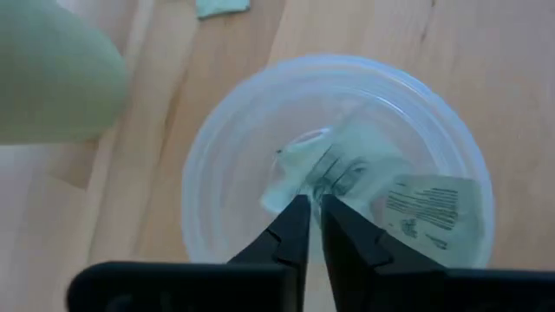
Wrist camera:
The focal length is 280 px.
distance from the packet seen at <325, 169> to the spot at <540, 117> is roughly 0.104 m
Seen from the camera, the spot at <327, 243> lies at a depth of 0.089 m.
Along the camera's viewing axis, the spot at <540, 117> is 0.131 m out.
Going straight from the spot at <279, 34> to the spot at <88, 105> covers 0.110 m.
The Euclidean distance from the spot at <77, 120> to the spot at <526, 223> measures 0.232 m.
